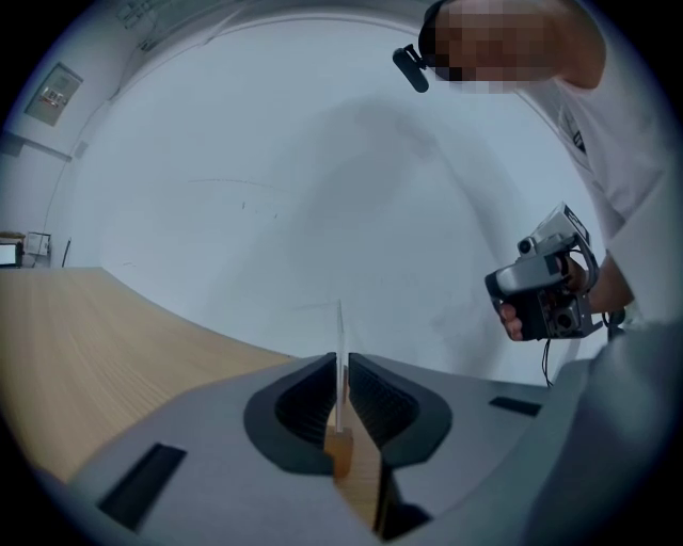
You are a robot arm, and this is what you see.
Estimate the distance from the camera to the surface at (251, 330).
272 mm
Estimate the real-world distance between the surface at (233, 142) and the point seen at (339, 319).
436 mm
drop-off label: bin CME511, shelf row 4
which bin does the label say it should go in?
it should go in bin CME511.
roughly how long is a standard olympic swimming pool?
50 metres
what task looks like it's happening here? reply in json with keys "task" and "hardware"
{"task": "handling a thin pale object at a table", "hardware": "hand-held or wrist-mounted grippers"}
What's the range from the camera to the point seen at (339, 319)?
281 mm
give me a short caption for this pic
gripper holding a thin pale strip
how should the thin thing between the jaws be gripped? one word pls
gently
